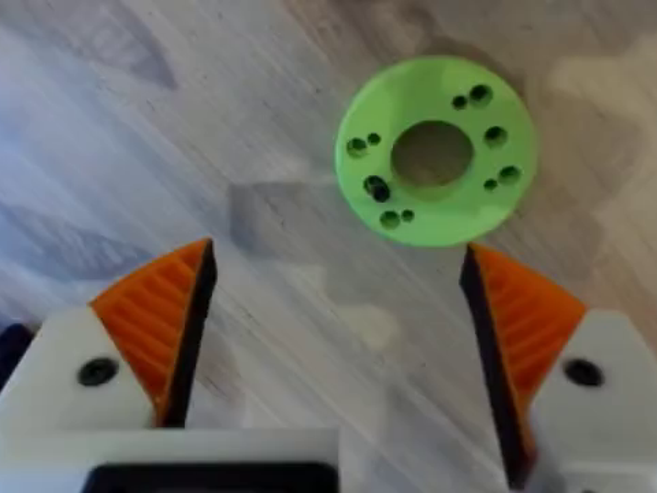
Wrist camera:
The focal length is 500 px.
Input: If you measured straight from the point at (587, 115) to the green disc at (434, 151) with a ruler, what would you get?
Options: 3.9 inches | 2.7 inches | 5.7 inches
Output: 2.7 inches
Input: How far is the point at (185, 110) to the point at (320, 270)?
Options: 3.0 inches | 4.3 inches | 2.1 inches
Output: 4.3 inches
Input: Range to the point at (185, 110)?
Options: 35.7 inches | 18.8 inches | 9.9 inches | 5.2 inches
Output: 9.9 inches
Input: Tell me the distance from the viewpoint to the green disc at (434, 151).
Options: 18.0 inches | 9.4 inches
Output: 9.4 inches
Input: what is distance of the point at (288, 412) to the camera
Options: 25.3 inches | 13.3 inches
Output: 13.3 inches
Input: Tell me the distance from the camera to the point at (319, 174).
Options: 1.1 inches | 10.1 inches | 4.8 inches | 2.3 inches
Output: 10.1 inches
